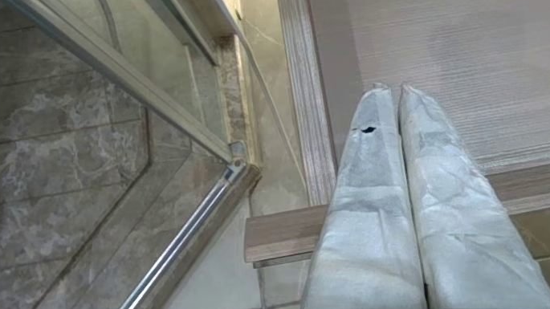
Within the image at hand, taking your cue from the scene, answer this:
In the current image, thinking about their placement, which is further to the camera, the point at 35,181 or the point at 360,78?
the point at 35,181

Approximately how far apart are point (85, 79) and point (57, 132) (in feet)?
0.226

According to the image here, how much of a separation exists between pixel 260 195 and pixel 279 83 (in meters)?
0.137

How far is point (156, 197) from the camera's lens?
570 mm

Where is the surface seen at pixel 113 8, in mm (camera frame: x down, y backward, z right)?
(-94, -345, -103)

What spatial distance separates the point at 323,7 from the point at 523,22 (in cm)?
14.9

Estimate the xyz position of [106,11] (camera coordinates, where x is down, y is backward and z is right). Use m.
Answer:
(-0.088, -0.330, -0.103)

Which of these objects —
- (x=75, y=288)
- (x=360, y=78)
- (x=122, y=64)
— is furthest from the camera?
(x=75, y=288)

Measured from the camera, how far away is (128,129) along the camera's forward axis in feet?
2.005

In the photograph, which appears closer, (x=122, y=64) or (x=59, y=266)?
(x=122, y=64)

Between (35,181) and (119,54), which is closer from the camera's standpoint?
(119,54)

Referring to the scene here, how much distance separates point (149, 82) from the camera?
372mm

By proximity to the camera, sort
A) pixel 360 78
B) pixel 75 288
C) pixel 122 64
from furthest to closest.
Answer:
pixel 75 288 → pixel 360 78 → pixel 122 64

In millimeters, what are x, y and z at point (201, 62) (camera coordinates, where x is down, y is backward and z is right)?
(-97, -553, -77)

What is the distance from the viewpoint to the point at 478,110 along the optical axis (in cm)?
36.0

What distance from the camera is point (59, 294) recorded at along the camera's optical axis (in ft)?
1.855

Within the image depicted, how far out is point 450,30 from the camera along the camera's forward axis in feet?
1.220

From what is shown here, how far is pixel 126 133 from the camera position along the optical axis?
0.610 meters

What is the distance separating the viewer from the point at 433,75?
37.1 centimetres

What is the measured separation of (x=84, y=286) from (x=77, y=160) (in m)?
0.134

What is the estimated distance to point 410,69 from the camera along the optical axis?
375 millimetres

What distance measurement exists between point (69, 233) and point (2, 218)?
7.4 centimetres

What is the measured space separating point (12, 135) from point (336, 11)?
0.416 m
